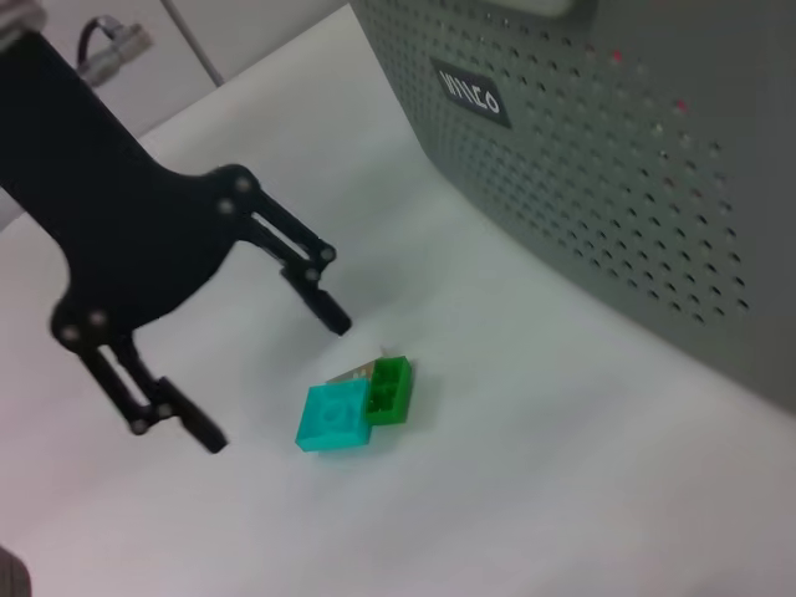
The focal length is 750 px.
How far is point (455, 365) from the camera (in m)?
0.350
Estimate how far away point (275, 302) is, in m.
0.441
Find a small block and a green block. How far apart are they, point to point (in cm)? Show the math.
Small block: at (332, 423), depth ≈ 33.8 cm
Green block: at (391, 379), depth ≈ 34.7 cm
Gap across the image ≈ 3.2 cm
Depth gap = 34.7 − 33.8 = 0.9 cm
Straight-line distance = √(gap across the image² + depth gap²) = √(3.2² + 0.9²) = 3.3 cm
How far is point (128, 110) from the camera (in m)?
0.685
